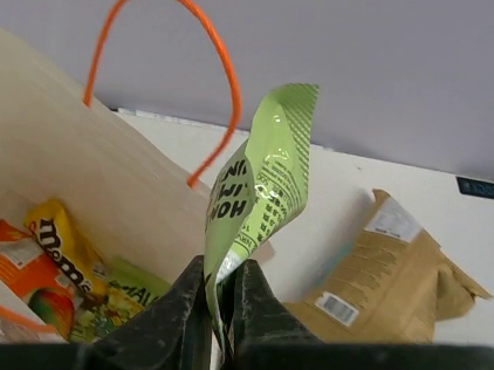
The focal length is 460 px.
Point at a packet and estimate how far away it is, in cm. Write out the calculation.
Location: (259, 192)
Edge pixels: (215, 184), (284, 224)
Apparent size = √((284 − 215)² + (224 − 184)²) = 80 px
Physical size ≈ 2.3 cm
Distance from the camera = focal length × physical size / apparent size = 460 × 2.3 / 80 = 13.2 cm
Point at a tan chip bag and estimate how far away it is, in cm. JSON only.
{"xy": [386, 294], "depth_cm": 50.7}
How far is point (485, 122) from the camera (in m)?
0.65
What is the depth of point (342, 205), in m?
0.66
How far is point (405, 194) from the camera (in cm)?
71.9
